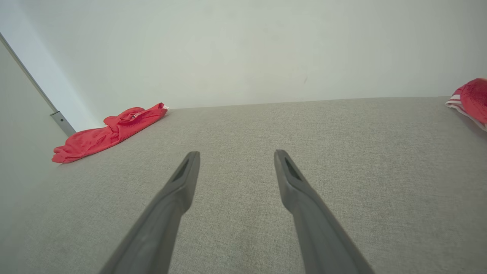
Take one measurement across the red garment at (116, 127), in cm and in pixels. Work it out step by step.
Actual size ~ 30.5 cm
Endpoints: (52, 160), (163, 104)
Size in pixels = sqrt((163 - 52)**2 + (160 - 104)**2) = 124 px
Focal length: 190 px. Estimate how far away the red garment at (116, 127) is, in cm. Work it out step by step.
Distance from the camera = focal length * actual size / size in pixels = 190 * 30.5 / 124 = 46.7 cm
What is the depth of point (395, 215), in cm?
16.2
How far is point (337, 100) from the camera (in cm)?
38.0
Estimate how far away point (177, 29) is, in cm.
57.6
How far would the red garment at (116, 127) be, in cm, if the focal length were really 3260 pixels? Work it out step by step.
Distance from the camera = focal length * actual size / size in pixels = 3260 * 30.5 / 124 = 801.9 cm
